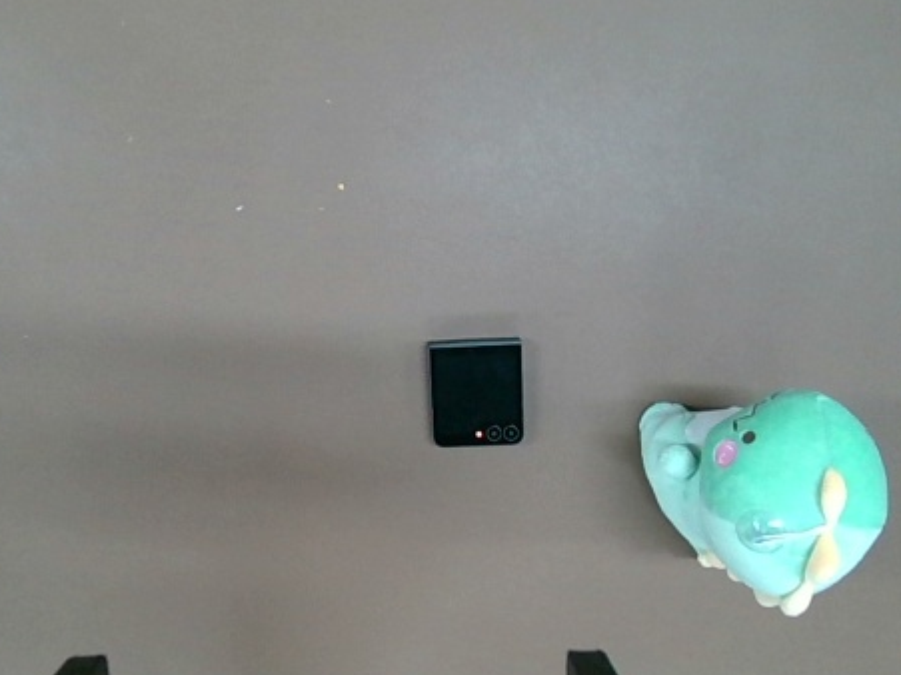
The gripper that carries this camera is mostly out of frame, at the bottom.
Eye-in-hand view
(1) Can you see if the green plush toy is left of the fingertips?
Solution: no
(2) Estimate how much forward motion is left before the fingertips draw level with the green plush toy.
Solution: 27.2 cm
